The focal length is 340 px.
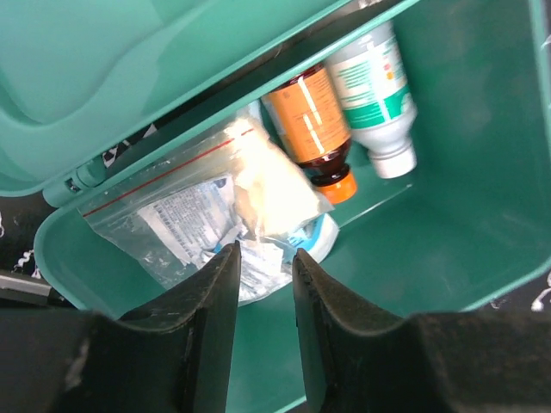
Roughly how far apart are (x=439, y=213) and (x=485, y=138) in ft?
0.262

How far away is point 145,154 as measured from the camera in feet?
0.417

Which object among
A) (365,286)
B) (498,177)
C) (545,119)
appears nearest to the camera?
(545,119)

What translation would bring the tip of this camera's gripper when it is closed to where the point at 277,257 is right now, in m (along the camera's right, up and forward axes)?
(0.007, -0.011, 0.057)

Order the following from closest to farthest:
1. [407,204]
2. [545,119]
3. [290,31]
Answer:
1. [290,31]
2. [545,119]
3. [407,204]

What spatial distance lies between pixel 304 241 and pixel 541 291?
311 mm

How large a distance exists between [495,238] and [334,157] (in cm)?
10.6

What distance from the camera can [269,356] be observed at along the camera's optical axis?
0.720ft

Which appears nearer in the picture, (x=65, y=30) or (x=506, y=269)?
(x=65, y=30)

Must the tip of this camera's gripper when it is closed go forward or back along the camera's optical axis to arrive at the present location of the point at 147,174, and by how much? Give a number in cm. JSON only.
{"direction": "forward", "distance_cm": 2.6}

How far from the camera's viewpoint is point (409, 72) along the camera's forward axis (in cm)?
20.7

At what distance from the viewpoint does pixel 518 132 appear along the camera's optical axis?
154mm

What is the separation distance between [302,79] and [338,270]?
140 millimetres

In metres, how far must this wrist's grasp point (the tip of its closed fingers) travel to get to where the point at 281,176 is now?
0.066

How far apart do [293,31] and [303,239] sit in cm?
14.6

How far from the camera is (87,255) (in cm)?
16.2

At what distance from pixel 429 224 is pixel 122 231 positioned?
0.207 meters

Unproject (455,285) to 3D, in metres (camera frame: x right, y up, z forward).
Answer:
(0.111, -0.045, 0.198)

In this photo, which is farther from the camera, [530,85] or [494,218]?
[494,218]

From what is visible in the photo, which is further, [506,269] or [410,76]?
[410,76]

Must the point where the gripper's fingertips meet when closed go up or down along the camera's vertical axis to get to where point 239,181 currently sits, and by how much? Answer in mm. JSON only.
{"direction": "up", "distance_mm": 34}

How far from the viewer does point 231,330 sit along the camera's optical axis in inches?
4.56

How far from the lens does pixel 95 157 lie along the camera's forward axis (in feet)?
0.411

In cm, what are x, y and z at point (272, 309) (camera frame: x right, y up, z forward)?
(0.2, -7.5, 25.2)

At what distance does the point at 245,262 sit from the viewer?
194 millimetres

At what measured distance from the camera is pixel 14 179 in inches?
4.97

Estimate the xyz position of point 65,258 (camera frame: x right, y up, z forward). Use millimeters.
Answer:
(-90, -22, 148)
